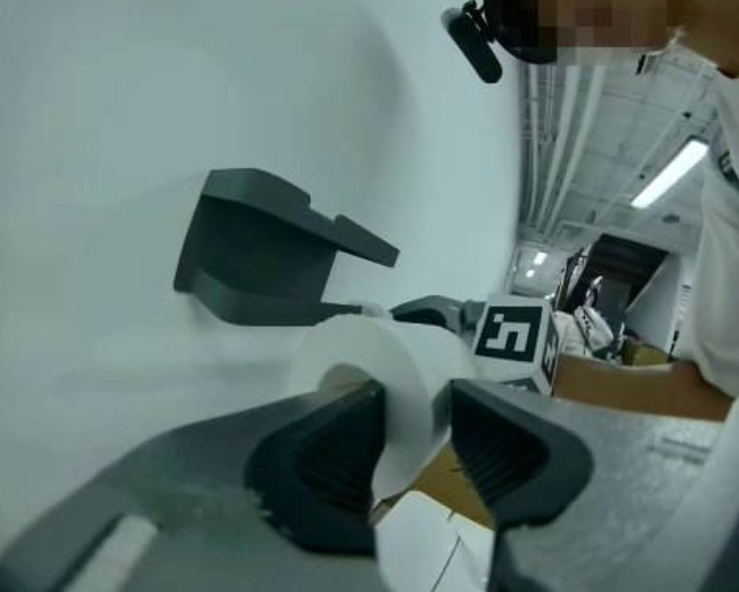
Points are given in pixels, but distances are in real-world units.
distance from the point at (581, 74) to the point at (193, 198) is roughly 199 centimeters
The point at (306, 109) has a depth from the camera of 19 centimeters.
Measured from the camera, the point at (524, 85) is 99 centimeters away.
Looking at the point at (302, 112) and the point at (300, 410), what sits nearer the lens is the point at (300, 410).
